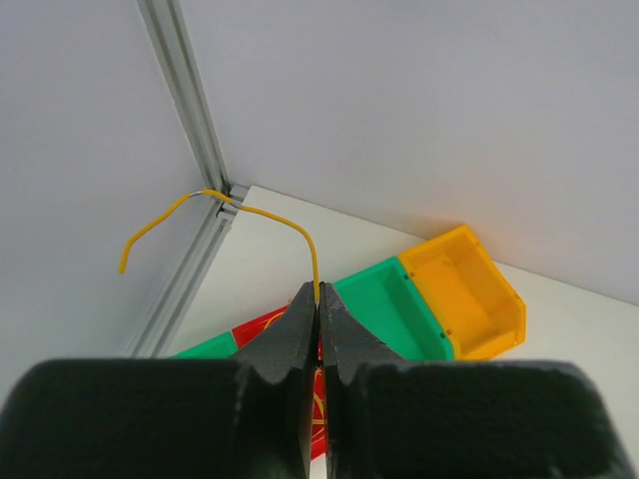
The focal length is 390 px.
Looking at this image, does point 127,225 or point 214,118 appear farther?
point 214,118

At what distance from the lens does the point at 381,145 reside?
0.494 meters

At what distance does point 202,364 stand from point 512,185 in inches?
20.19

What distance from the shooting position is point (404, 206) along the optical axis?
0.587 metres

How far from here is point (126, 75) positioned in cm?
41.0

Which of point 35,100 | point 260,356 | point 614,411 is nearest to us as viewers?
point 260,356

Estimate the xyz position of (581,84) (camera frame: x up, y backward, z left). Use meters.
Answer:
(0.144, -0.344, -0.231)

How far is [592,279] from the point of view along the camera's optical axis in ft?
1.930

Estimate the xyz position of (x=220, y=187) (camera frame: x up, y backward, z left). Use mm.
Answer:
(104, -695, 181)

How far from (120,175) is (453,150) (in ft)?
1.285

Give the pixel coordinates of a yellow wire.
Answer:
(271,216)

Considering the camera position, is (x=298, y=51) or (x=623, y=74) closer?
(x=623, y=74)

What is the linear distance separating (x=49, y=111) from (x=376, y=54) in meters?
0.304

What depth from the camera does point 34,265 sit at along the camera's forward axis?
374 mm

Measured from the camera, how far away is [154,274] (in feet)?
1.972

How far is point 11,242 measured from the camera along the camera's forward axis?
0.342 meters

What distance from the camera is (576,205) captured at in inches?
18.47

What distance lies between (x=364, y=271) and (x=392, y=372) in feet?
1.652
